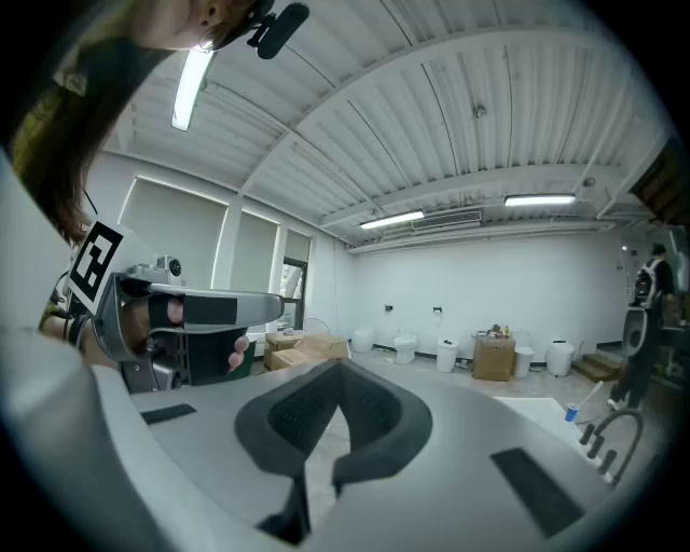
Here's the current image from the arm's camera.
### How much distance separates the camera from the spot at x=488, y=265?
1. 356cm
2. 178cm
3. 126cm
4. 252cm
4.

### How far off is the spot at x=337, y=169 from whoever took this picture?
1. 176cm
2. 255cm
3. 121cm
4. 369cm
1.

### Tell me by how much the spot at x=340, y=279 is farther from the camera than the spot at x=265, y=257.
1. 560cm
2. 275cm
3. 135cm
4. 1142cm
3.

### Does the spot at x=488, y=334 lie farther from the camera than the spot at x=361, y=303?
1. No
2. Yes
1.

